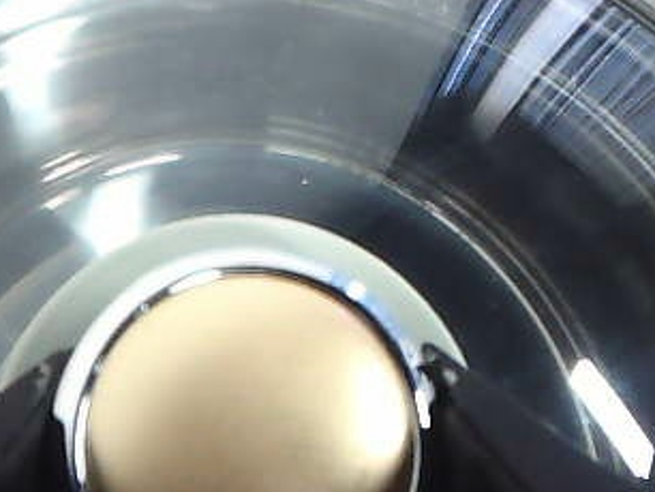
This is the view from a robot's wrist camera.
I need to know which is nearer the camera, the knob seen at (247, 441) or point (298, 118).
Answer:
The knob seen at (247, 441).
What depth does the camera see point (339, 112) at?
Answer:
About 22.6 centimetres.
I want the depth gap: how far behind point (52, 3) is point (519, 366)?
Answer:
About 4.4 centimetres.
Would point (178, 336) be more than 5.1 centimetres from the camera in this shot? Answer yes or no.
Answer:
Yes.
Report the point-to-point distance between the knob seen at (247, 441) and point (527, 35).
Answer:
About 13.6 centimetres.
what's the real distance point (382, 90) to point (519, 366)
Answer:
About 7.5 centimetres.
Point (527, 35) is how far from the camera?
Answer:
About 21.3 centimetres.
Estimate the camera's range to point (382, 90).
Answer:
About 22.3 centimetres.
